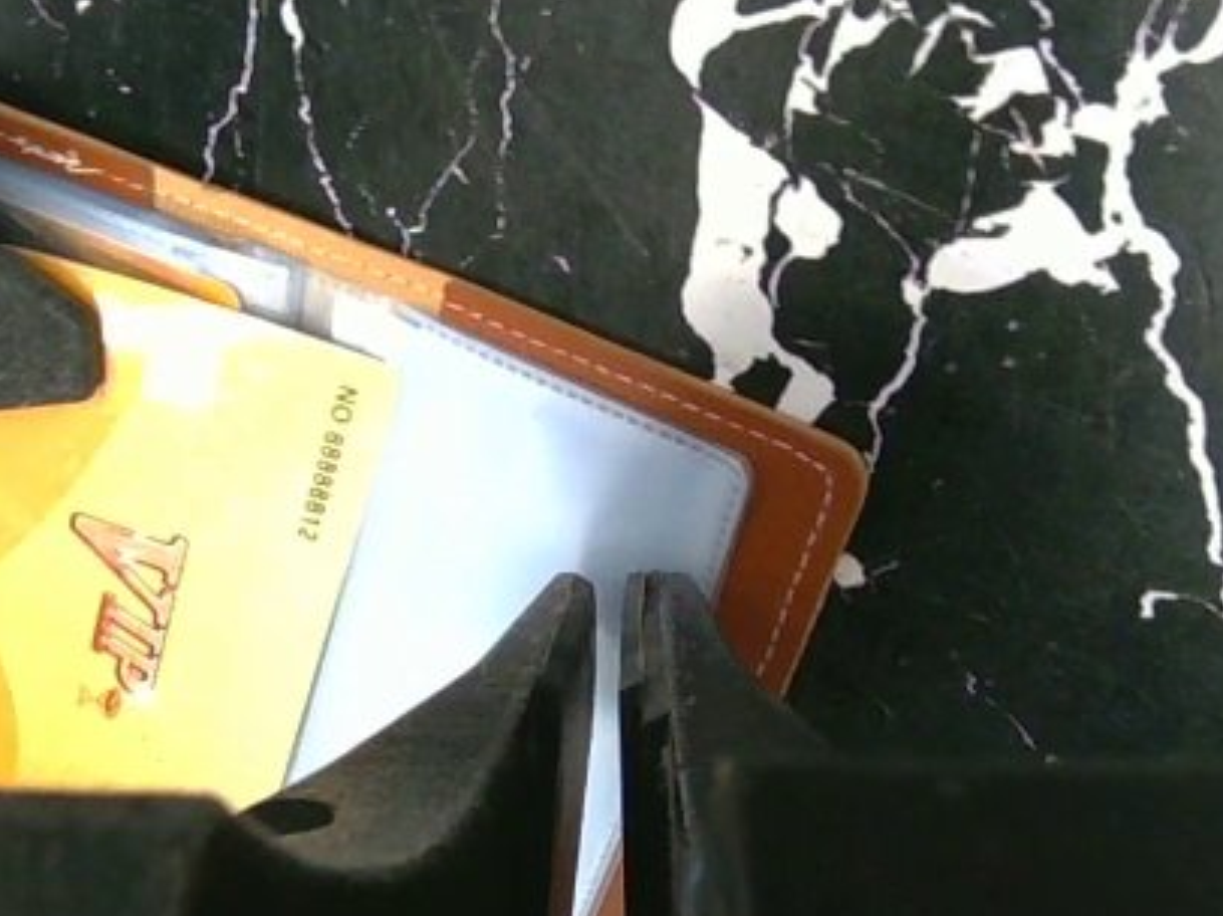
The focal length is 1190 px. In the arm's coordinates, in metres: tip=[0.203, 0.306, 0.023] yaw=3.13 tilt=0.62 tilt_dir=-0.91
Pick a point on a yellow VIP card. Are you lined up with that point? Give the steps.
Yellow VIP card: at (131, 601)
Where the gripper would land if lowered vertically: (622, 580)
Error right in the picture ≈ -0.070 m
Error up in the picture ≈ -0.011 m
Picture right, in the arm's axes = (cos(yaw), sin(yaw)) = (cos(3.13), sin(3.13)) = (-1.000, 0.012)
Picture up, in the arm's axes = (-sin(yaw), cos(yaw)) = (-0.012, -1.000)
Move = error right * picture right + error up * picture up = -0.070 * (-1.000, 0.012) + (-0.011) * (-0.012, -1.000) = (0.070, 0.010) m
New position = tip + move = (0.203, 0.306) + (0.070, 0.010) = (0.273, 0.316) m
Distance to move = sqrt(0.070^2 + 0.010^2) = 0.071 m
Lined up (within 0.02 m)? 0.071 >= 0.02, so no
